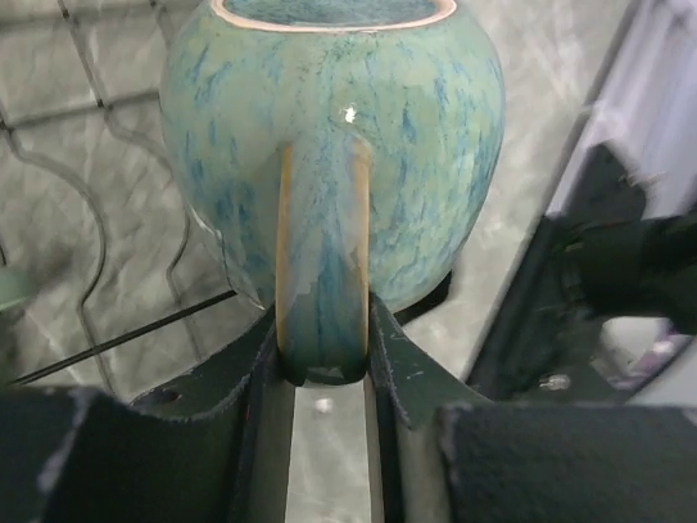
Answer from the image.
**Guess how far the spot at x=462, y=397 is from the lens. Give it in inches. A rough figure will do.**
Roughly 3 inches from the viewpoint.

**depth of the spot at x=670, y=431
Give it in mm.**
Looks like 33 millimetres.

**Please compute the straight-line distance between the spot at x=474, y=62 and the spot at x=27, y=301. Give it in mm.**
Roughly 193 millimetres.

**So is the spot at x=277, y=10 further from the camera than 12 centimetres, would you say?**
yes

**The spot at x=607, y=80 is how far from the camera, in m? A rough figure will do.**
I'd say 0.39 metres.

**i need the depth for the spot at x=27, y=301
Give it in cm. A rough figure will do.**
Close to 20 centimetres.

